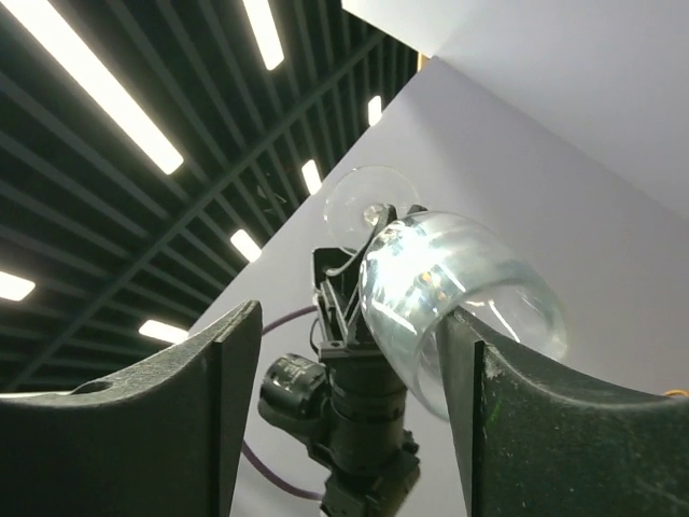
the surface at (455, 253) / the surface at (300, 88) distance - 2.764 m
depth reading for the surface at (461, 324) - 0.117 m
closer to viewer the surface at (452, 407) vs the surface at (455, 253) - The surface at (452, 407)
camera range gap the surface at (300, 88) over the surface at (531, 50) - 1.888 m
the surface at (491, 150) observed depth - 0.909 m
